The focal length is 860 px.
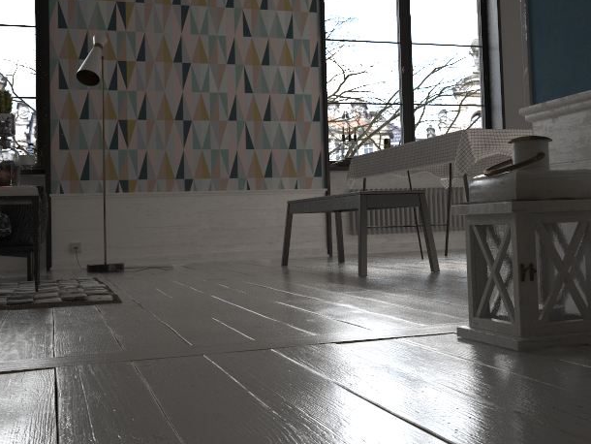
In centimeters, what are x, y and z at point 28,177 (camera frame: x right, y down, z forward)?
(-217, -37, 721)

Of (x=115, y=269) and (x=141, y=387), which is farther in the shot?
(x=115, y=269)

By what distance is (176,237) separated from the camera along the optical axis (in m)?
7.24

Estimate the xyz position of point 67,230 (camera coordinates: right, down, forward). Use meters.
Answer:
(-1.80, 0.06, 7.01)

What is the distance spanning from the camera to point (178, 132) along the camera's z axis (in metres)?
7.26

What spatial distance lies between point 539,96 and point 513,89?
237 inches

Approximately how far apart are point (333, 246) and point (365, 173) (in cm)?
182

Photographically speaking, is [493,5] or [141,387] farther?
[493,5]

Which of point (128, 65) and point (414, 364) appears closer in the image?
point (414, 364)

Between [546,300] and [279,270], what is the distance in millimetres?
3671

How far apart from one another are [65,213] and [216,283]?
2.90m

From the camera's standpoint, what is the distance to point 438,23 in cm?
4168

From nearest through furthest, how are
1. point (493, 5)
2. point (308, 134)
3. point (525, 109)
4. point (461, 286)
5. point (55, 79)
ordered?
1. point (525, 109)
2. point (461, 286)
3. point (55, 79)
4. point (308, 134)
5. point (493, 5)

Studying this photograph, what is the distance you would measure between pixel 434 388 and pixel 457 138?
343cm

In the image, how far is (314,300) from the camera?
3.32 metres

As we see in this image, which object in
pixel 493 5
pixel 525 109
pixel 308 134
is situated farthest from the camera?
pixel 493 5

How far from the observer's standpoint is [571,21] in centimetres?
216

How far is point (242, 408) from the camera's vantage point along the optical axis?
1406mm

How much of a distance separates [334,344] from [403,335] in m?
0.20

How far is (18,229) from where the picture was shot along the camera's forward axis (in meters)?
5.33

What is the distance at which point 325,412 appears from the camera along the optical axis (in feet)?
4.39

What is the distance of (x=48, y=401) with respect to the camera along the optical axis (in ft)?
5.12

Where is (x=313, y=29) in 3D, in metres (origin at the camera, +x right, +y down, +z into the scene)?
(0.16, -1.72, 7.58)
